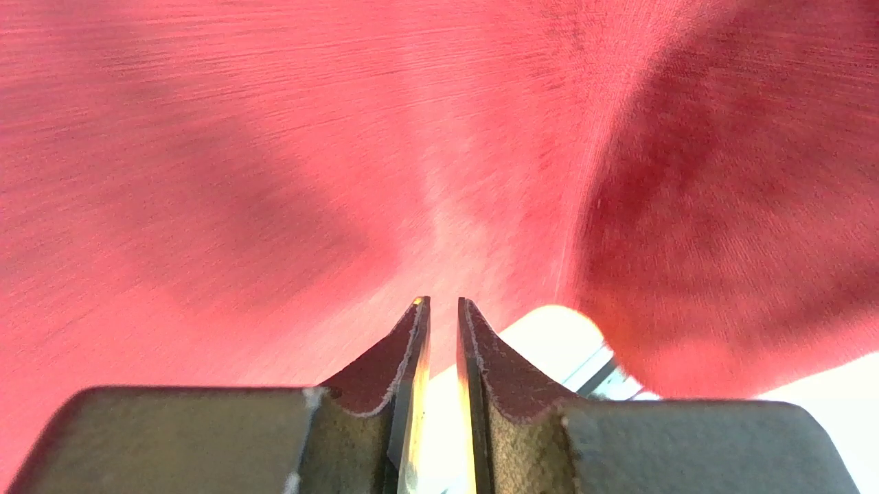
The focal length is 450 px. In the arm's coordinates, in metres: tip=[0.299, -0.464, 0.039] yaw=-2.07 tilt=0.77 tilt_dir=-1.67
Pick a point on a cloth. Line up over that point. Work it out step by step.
Cloth: pixel (257, 154)
Going straight down, the gripper lands at: (406, 280)
Offset right in the image ≈ -0.041 m
Offset up in the image ≈ 0.059 m
Image right, in the arm's axes = (cos(yaw), sin(yaw)) = (cos(-2.07), sin(-2.07)) = (-0.479, -0.878)
Image up, in the arm's axes = (-sin(yaw), cos(yaw)) = (0.878, -0.479)
Move = offset right × image right + offset up × image up = -0.041 × (-0.479, -0.878) + 0.059 × (0.878, -0.479) = (0.071, 0.008) m
Goal = tip + move = (0.299, -0.464) + (0.071, 0.008) = (0.370, -0.456) m
Distance to move = √(0.071² + 0.008²) = 0.071 m
Lined up before moving (within 0.02 m)? 0.071 ≥ 0.02, so no
